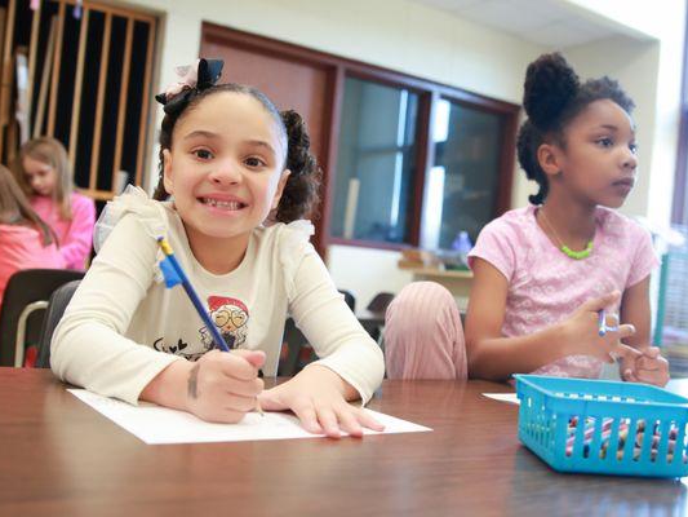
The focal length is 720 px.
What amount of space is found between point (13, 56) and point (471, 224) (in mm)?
3331

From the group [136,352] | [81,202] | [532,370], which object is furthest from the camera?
[81,202]

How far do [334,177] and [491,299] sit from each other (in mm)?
3520

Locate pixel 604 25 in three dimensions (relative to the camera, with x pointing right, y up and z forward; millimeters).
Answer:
(1701, 1520, 4702)

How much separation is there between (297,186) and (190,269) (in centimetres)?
31

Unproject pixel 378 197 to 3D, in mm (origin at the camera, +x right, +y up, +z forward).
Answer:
(251, 441, 5211)

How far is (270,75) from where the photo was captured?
4602 millimetres

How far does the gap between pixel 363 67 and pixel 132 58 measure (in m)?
1.49

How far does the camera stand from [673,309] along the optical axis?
13.7ft

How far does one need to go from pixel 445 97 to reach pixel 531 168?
3.56m

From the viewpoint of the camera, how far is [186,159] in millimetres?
1074

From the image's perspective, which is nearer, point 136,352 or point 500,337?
point 136,352

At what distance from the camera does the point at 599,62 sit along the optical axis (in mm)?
5274

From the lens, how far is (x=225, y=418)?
2.34 ft

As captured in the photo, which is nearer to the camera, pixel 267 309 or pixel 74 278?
pixel 267 309

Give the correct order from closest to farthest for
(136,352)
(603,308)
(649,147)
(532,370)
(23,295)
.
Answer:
1. (136,352)
2. (603,308)
3. (532,370)
4. (23,295)
5. (649,147)

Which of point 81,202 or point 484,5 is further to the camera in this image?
point 484,5

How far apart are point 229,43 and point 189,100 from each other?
3.46 meters

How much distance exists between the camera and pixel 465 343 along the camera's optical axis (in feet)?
4.79

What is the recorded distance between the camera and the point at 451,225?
5.47 metres

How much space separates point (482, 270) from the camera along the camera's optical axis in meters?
1.57

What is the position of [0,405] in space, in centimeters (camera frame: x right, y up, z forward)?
(-32, -14, 69)

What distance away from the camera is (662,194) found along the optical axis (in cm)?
489
